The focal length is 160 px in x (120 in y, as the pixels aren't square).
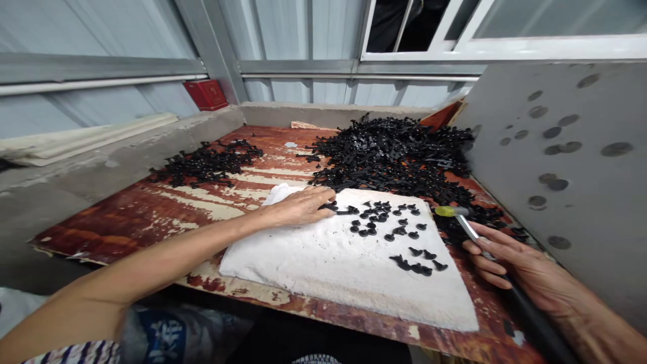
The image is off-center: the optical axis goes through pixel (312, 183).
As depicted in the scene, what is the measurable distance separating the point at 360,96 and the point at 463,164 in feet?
1.92

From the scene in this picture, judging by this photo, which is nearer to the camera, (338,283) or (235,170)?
(338,283)

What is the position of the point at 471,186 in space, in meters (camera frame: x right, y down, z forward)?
(0.425, 0.010, 0.420)

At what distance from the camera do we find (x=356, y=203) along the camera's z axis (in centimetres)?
33.9

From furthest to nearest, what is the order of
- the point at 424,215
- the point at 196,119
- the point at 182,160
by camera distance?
the point at 196,119
the point at 182,160
the point at 424,215

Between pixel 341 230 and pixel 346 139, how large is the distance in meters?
0.43

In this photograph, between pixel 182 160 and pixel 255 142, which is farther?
pixel 255 142

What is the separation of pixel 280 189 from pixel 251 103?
0.71 m

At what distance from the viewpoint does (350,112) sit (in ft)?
2.27

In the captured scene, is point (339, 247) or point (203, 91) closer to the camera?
point (339, 247)

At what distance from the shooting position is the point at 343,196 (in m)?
0.36

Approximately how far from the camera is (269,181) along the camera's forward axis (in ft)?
1.44

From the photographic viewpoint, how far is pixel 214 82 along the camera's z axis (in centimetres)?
67.2

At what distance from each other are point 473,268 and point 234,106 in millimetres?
1051

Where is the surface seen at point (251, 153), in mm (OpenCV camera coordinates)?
(-212, -138, 551)

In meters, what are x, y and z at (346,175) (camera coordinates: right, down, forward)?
(0.089, -0.029, 0.411)

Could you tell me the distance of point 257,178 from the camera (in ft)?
1.49

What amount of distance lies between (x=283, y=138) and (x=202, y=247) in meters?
0.61

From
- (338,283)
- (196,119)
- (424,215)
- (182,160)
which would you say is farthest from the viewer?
(196,119)

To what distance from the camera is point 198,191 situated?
1.337 ft

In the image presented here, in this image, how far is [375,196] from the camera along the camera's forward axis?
0.36 m

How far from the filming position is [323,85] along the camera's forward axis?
0.73 m

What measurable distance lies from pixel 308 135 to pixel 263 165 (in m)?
0.32
